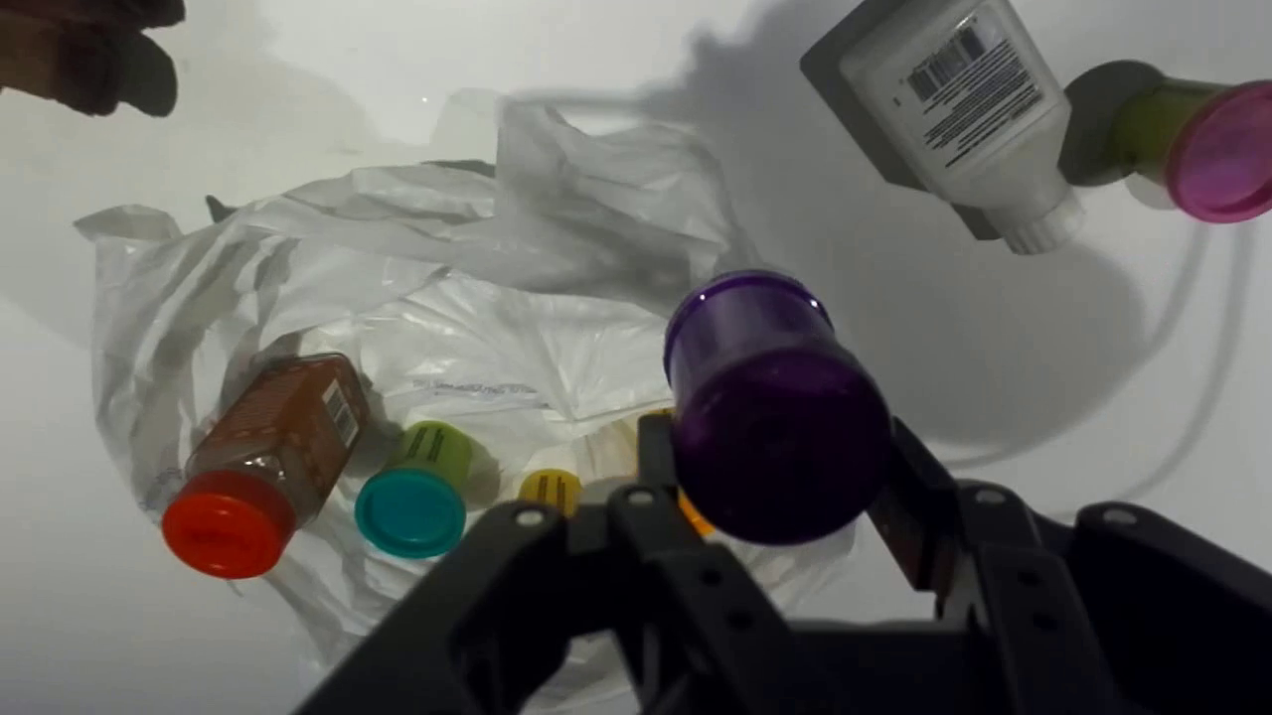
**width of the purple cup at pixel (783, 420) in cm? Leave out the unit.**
4.1

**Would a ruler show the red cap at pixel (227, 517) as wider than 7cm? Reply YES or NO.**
NO.

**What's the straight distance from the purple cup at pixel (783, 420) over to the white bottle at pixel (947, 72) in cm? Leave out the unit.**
18.8

